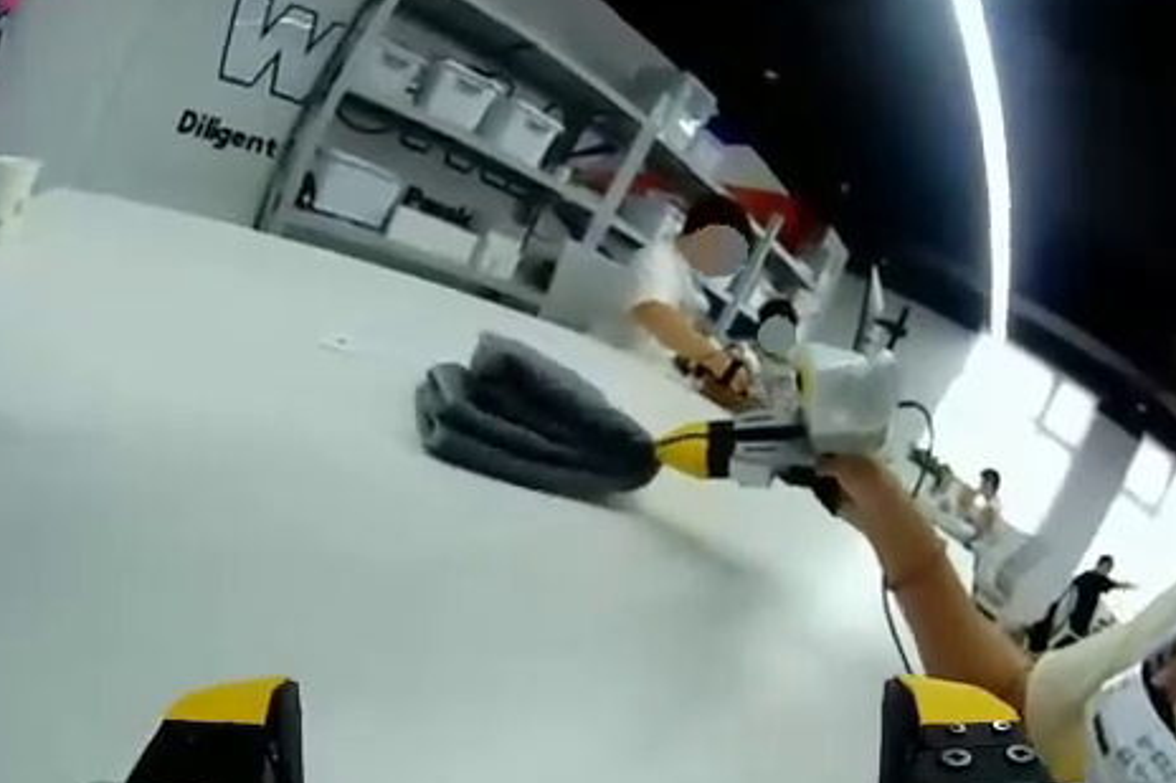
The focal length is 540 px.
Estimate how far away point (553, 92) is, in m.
2.56
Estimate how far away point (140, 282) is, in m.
0.37
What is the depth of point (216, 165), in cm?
177.0
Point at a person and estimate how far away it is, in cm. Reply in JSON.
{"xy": [662, 285], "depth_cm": 158.0}
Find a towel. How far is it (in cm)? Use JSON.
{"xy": [515, 414], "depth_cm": 39.1}
